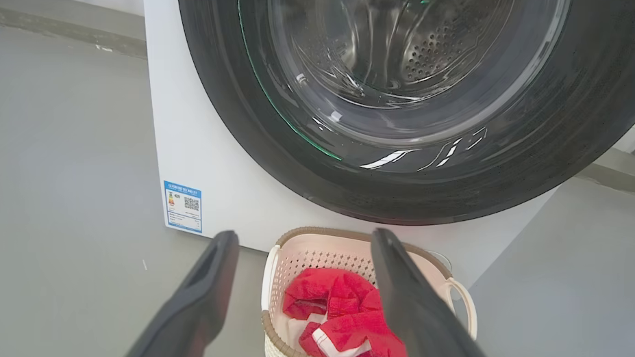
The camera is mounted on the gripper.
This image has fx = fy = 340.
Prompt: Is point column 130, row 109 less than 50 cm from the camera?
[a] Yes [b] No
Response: [b] No

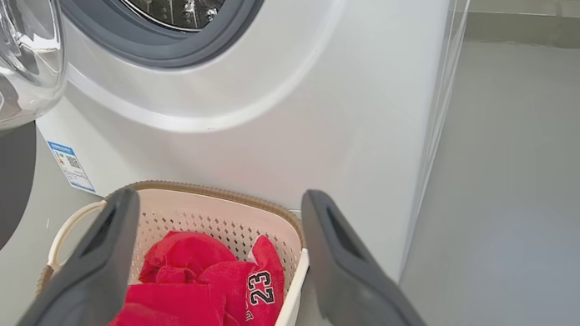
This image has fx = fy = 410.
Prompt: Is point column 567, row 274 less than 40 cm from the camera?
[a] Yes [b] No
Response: [b] No

